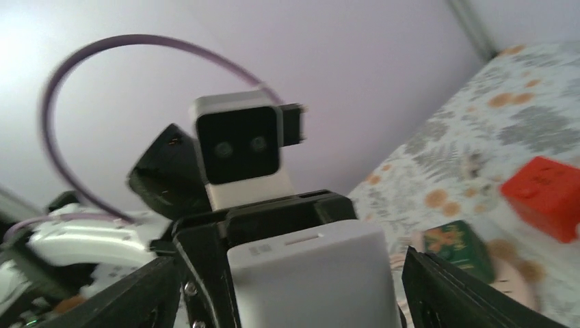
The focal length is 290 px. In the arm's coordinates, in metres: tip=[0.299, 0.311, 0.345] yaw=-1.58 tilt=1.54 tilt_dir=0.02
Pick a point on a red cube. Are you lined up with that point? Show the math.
Red cube: at (540, 191)
Going straight down, the gripper lands: below the image
Offset right in the image ≈ 0.131 m
Offset up in the image ≈ 0.194 m
Image right, in the arm's axes = (cos(yaw), sin(yaw)) = (cos(-1.58), sin(-1.58)) = (-0.009, -1.000)
Image up, in the arm's axes = (-sin(yaw), cos(yaw)) = (1.000, -0.009)
Move = offset right × image right + offset up × image up = 0.131 × (-0.009, -1.000) + 0.194 × (1.000, -0.009) = (0.193, -0.133) m
New position = tip + move = (0.299, 0.311) + (0.193, -0.133) = (0.492, 0.178) m
Distance to move = √(0.193² + (-0.133)²) = 0.234 m
Lined up (within 0.02 m)? 0.234 ≥ 0.02, so no
